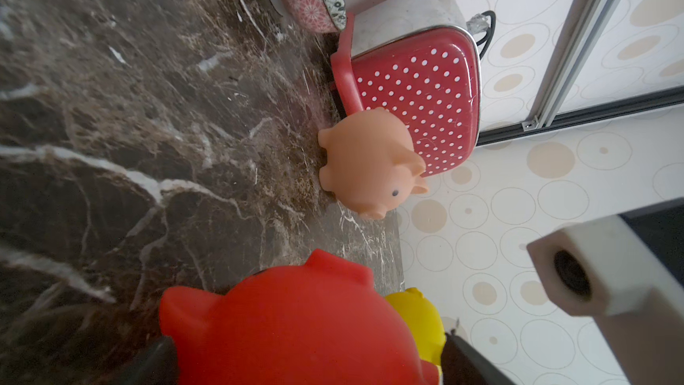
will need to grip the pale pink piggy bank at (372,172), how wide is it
Approximately 4.2 inches
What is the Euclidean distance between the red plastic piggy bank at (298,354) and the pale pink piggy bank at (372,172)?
Approximately 8.6 inches
